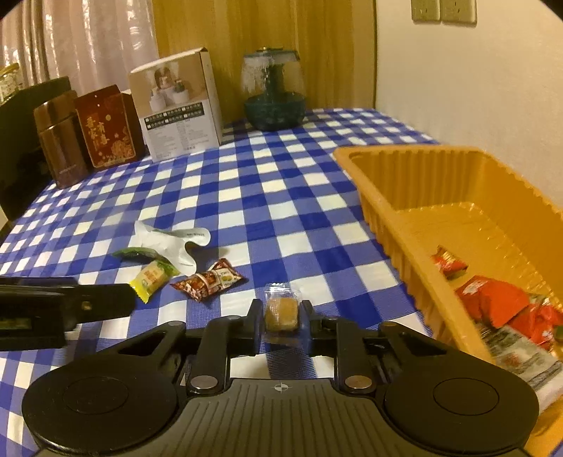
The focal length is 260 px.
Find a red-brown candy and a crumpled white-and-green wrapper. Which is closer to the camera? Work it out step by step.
Red-brown candy: at (208, 283), depth: about 19.1 cm
Crumpled white-and-green wrapper: at (169, 243), depth: about 21.9 cm
Compare the depths: 19.1 < 21.9
Closer: red-brown candy
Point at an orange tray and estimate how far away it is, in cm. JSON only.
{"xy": [387, 225], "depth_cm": 14.9}
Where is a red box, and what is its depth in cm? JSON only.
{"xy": [109, 127], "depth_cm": 39.4}
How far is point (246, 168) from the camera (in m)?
0.365
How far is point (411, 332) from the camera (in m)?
0.078
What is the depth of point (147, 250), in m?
0.220
